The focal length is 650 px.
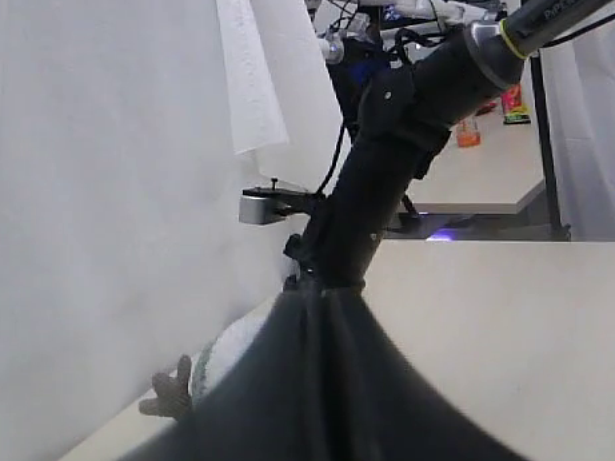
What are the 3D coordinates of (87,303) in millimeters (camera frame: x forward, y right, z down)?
(837, -273, 90)

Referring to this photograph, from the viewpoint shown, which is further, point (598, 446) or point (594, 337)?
point (594, 337)

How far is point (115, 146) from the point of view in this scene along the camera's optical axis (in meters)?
0.890

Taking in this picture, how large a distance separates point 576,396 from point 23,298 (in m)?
0.609

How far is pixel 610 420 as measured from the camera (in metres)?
0.618

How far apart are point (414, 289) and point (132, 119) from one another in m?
0.476

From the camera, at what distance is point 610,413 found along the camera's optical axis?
62.8cm

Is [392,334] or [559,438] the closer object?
[559,438]

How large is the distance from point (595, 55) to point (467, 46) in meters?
0.942

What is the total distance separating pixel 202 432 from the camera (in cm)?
7.1

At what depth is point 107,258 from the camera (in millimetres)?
865

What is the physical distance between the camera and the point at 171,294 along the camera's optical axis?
0.950 metres

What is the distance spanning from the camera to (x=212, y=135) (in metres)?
1.048

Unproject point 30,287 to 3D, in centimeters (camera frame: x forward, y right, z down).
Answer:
(77.8, -32.0, 6.5)

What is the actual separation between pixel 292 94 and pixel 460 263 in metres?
0.401

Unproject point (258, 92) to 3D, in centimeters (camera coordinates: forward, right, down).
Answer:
(105.4, -8.0, -22.3)

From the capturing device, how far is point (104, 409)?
33.61 inches

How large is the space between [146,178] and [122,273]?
0.452ft

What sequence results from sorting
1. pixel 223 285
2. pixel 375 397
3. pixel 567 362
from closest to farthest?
pixel 375 397 → pixel 567 362 → pixel 223 285

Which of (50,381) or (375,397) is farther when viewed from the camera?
(50,381)

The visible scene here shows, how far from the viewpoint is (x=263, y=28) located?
1104 mm

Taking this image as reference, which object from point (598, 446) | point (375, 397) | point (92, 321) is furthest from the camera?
point (92, 321)

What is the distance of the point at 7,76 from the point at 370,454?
2.685 feet
